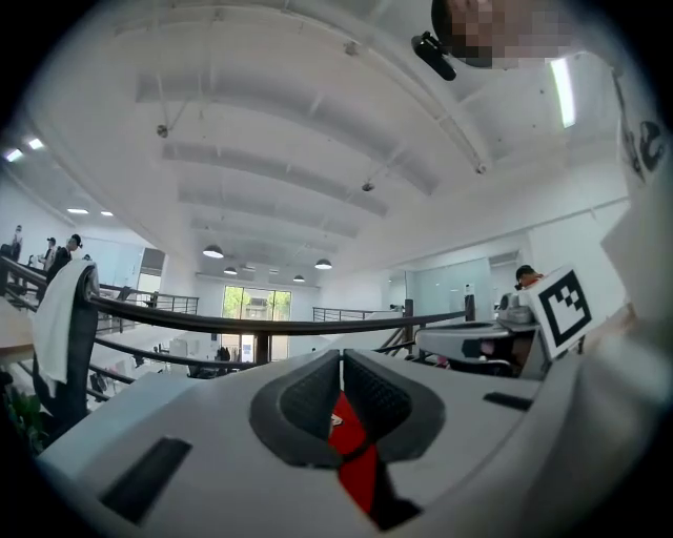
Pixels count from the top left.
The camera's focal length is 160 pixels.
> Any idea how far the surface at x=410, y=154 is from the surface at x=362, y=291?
4.29 m
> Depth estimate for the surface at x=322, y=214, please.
Roughly 4.85 m.
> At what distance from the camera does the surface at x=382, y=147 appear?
About 2.41 m.
